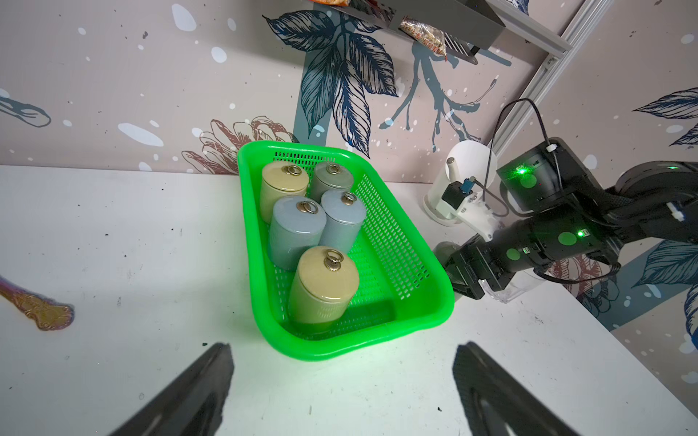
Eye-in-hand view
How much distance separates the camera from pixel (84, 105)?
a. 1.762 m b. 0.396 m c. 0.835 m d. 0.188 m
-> b
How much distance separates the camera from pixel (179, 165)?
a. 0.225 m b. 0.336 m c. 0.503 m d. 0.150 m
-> c
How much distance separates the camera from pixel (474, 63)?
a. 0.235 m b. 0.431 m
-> b
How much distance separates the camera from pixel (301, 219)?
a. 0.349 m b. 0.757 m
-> a
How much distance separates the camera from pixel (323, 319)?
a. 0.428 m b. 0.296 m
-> b
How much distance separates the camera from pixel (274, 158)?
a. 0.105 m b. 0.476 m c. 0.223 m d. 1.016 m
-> b
